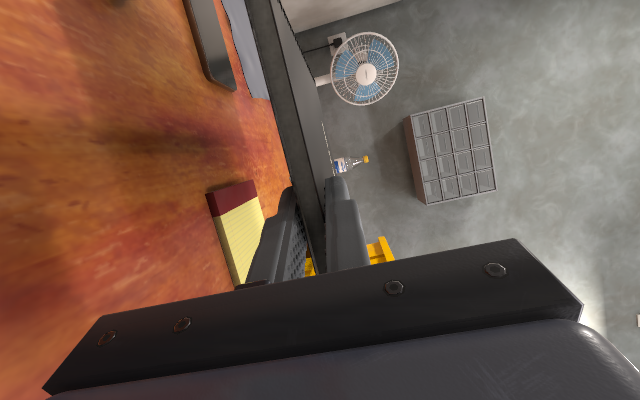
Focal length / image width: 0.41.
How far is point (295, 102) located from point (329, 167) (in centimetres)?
11.7

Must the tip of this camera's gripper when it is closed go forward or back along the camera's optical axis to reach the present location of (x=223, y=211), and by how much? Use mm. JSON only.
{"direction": "forward", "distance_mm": 93}

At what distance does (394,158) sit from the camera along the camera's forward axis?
1.349m

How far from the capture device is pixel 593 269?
1357 mm

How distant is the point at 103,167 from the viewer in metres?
0.147

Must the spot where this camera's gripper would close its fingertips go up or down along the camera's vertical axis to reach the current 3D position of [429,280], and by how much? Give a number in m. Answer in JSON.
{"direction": "down", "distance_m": 0.019}

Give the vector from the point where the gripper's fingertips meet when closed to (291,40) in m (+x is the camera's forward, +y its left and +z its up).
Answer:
(0.002, 0.014, 0.090)

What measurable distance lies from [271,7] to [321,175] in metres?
0.080

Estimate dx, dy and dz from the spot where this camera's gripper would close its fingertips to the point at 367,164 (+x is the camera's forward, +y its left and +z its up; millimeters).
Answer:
(1210, -237, 174)

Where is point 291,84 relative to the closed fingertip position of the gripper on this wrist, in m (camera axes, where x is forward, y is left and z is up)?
(-0.038, 0.010, 0.047)

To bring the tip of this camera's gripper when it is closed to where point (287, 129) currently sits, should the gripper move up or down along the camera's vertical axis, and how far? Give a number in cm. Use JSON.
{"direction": "up", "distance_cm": 3.0}

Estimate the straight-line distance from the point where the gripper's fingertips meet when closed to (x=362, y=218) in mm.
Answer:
1284

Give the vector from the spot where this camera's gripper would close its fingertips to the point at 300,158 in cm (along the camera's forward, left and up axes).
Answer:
(-2.9, 0.7, 1.7)

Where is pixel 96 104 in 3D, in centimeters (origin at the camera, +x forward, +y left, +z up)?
(15.2, 12.3, 5.3)

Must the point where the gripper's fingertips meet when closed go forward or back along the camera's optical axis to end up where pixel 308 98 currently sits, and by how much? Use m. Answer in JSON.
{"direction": "forward", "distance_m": 0.027}

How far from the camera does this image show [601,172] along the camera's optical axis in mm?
1276

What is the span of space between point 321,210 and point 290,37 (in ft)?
0.338

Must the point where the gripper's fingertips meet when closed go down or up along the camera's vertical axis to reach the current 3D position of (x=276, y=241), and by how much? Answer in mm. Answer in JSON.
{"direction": "down", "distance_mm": 18}

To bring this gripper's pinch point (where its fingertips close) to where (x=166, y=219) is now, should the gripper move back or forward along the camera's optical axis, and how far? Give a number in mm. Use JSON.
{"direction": "forward", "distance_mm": 30}

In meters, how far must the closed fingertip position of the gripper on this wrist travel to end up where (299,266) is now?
0.053
